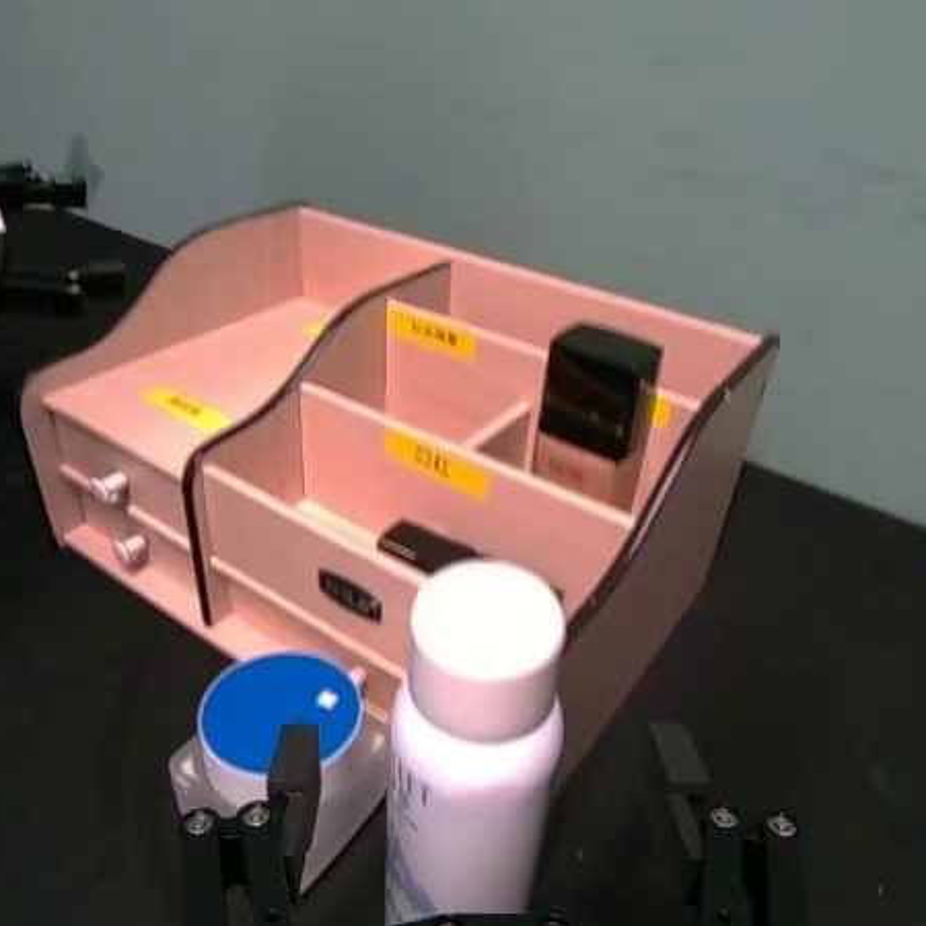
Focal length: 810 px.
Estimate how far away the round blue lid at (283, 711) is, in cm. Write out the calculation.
Actual size ≈ 5.3 cm
Endpoints: (198, 726), (360, 699)
Apparent size = √((360 − 198)² + (726 − 699)²) = 164 px
Depth = focal length × actual size ÷ apparent size = 810 × 5.3 ÷ 164 = 26.2 cm
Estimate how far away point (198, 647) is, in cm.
35.9
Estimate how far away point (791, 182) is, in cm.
45.1
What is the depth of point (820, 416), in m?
0.498
